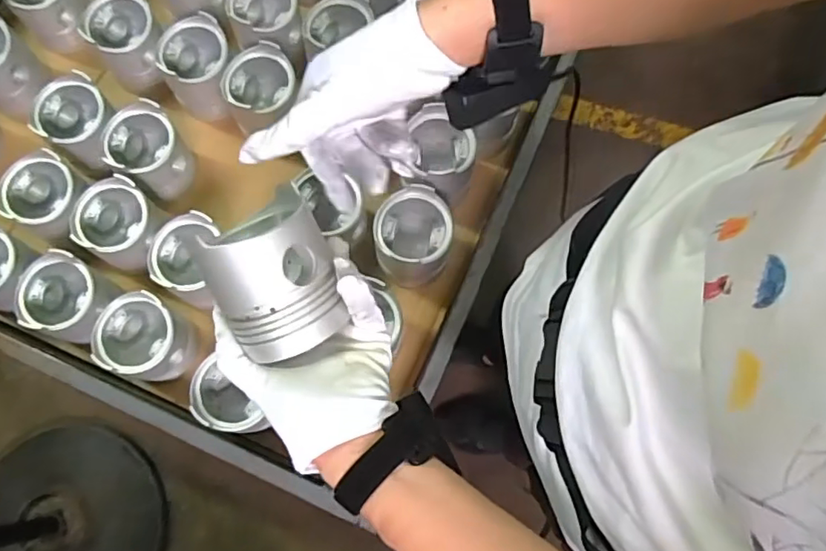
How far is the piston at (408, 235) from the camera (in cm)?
65.8
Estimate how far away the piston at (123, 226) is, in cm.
67.4
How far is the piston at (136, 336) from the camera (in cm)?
64.3
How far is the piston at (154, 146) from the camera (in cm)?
69.2
